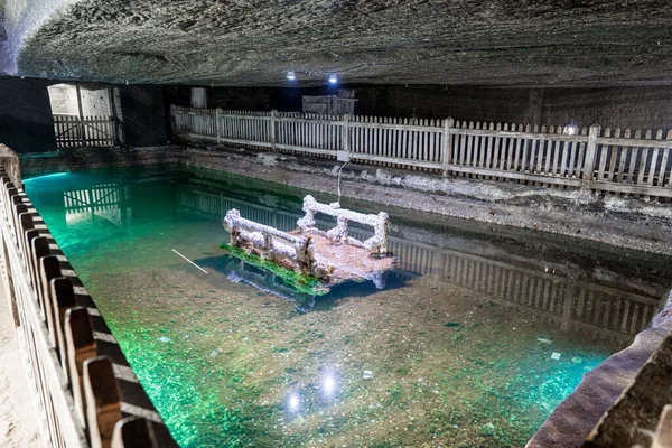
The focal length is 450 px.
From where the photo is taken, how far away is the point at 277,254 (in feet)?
23.7

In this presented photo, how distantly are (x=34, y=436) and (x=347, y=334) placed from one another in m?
3.07

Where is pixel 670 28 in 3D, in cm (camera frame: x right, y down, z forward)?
(255, -149, 340)

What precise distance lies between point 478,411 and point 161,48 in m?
4.88

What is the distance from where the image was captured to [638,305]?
6027mm

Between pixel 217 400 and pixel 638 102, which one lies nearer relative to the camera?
pixel 217 400

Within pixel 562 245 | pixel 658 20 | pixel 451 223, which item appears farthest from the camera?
pixel 451 223

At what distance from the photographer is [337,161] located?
1302 centimetres

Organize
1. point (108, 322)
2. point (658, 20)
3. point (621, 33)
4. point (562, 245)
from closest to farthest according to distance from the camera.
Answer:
point (658, 20), point (621, 33), point (108, 322), point (562, 245)

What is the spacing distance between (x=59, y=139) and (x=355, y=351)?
54.3 feet

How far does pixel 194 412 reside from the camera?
153 inches

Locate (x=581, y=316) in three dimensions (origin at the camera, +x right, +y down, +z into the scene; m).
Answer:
(3.18, 1.19, 5.77)

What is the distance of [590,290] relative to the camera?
6492mm

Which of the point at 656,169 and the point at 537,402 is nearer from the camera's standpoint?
the point at 537,402

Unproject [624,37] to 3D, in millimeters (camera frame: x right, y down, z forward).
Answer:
(2530, -1636, 3920)

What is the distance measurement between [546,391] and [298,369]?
2402mm

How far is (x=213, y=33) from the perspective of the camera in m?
3.70

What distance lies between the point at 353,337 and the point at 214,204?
7358 mm

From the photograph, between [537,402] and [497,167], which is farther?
[497,167]

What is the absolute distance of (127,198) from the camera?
1215 cm

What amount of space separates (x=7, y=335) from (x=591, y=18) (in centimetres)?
590

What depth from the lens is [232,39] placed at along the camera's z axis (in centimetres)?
420

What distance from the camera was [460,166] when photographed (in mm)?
10516
